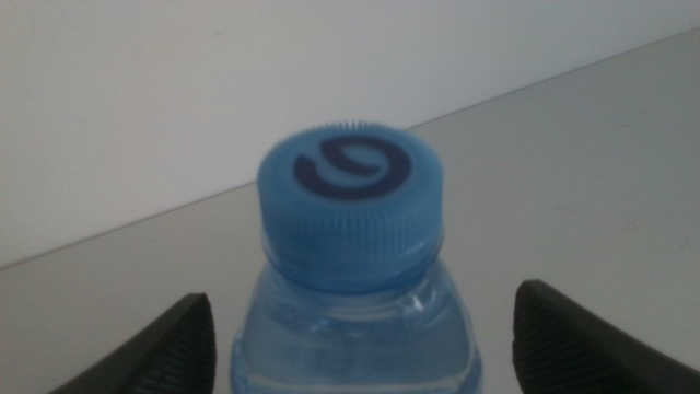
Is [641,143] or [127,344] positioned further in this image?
[641,143]

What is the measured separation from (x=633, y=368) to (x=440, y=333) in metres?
0.188

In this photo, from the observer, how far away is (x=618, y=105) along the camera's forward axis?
455 mm

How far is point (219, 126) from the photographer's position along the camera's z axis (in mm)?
308

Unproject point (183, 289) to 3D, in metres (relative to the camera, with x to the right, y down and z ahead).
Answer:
(-0.095, 0.053, 0.284)

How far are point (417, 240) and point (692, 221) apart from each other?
0.591 ft

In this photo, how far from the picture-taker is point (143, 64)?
26.3cm

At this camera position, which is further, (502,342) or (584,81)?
(584,81)

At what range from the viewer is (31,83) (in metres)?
0.241

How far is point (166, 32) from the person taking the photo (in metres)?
0.261

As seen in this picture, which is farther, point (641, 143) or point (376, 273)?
point (641, 143)

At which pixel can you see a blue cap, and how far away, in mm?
(352,208), 343 mm

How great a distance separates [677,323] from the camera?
258 millimetres

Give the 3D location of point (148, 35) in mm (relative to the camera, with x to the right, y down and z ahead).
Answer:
(-104, -83, 257)

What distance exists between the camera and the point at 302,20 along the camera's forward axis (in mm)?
297

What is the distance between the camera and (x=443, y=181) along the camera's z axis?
1.210ft

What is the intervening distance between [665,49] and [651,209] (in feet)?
1.051

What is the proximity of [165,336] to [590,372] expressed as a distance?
0.077 metres
